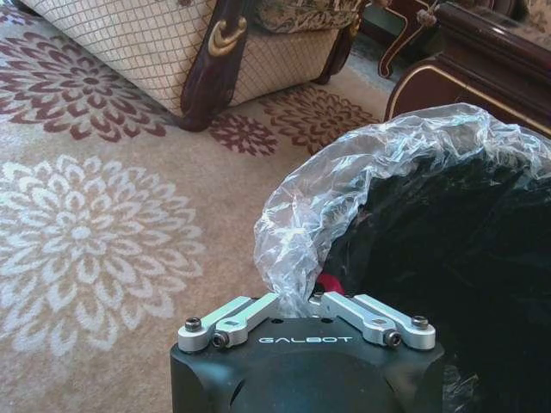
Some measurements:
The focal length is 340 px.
Q1. At what distance from the camera does the spot at x=39, y=67 appear?
A1. 942 mm.

Q2. how far the spot at x=159, y=319 from the spot at x=223, y=162
A2. 476 mm.

Q3. For this image, is the spot at x=52, y=317 less than 340 mm away from the camera? Answer yes or no.
A3. No.

Q4. Tell me if the spot at x=159, y=319 is nearer to the camera than 1000 mm. Answer yes or no.
A4. Yes.

Q5. Compute the depth of the spot at x=423, y=66 in camera coordinates.
A5. 686 mm.

Q6. The spot at x=112, y=204 or the spot at x=223, y=162, which one's closer?
A6. The spot at x=112, y=204.

Q7. Estimate the distance that separates the spot at x=39, y=67 and the spot at x=11, y=224.
A7. 584 mm.

